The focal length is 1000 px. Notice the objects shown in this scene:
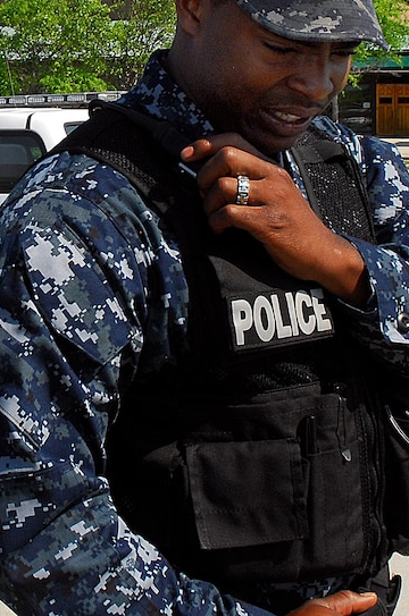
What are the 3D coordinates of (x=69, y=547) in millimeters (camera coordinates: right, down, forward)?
(-152, 271, 1148)

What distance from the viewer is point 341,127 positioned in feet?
5.85

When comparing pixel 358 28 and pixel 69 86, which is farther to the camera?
pixel 69 86

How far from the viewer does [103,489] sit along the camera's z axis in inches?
47.3

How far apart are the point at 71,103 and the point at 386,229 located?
6486mm

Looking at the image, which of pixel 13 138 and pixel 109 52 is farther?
pixel 109 52

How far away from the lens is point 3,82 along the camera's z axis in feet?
47.3

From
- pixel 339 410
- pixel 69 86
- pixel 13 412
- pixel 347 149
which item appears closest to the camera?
pixel 13 412

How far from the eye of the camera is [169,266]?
128cm

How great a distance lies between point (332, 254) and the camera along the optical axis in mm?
1367

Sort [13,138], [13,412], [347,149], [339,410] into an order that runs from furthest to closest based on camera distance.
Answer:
[13,138] > [347,149] > [339,410] > [13,412]

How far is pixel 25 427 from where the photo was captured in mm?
1140

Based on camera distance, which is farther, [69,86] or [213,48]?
[69,86]

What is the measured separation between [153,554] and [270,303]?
13.7 inches

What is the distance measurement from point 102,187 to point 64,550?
0.44 metres

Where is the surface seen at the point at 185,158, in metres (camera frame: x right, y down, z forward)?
(-0.02, -0.19, 1.29)

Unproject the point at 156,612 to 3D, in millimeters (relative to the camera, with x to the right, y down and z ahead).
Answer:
(-56, 352, 1174)

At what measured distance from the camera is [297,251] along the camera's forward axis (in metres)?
1.32

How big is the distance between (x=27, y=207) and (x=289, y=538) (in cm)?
55

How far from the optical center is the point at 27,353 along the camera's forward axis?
3.77 feet

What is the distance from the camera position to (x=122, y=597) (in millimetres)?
1159

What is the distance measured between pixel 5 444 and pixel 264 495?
1.18 ft

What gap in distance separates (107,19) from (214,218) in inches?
568
